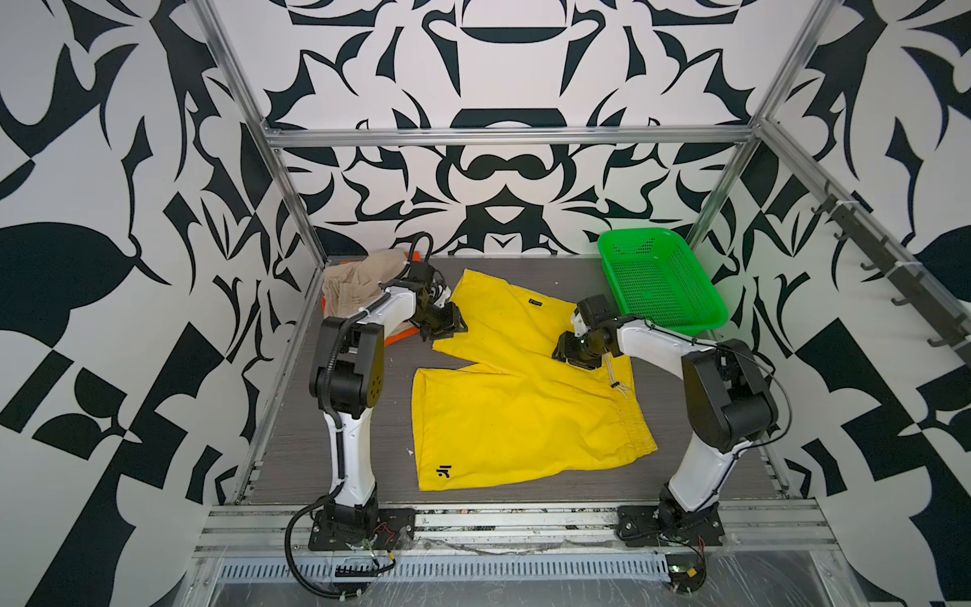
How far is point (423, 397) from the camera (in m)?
0.928
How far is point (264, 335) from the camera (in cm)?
97.5
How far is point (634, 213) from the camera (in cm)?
117.4
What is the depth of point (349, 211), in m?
1.147
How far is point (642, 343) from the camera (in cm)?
65.4
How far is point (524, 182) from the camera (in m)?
1.092
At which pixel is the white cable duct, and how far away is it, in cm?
(603, 565), 71.8 cm
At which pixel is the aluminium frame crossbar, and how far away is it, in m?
(428, 135), 0.964 m
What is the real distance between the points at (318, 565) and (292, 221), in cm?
87.2
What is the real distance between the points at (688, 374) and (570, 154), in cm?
70.1
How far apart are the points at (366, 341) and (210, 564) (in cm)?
57.6
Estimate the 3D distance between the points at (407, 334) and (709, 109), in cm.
93.4
